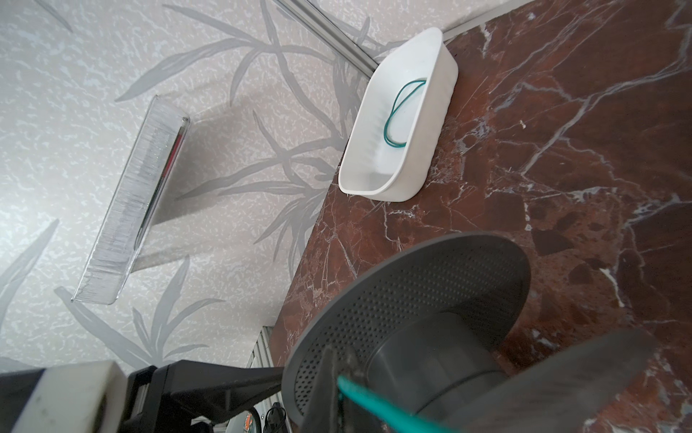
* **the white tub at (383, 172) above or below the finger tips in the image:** Above.
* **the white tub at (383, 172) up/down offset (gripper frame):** Down by 0.044 m.
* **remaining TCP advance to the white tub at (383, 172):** 0.373 m.
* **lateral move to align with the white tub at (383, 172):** Right by 0.090 m.
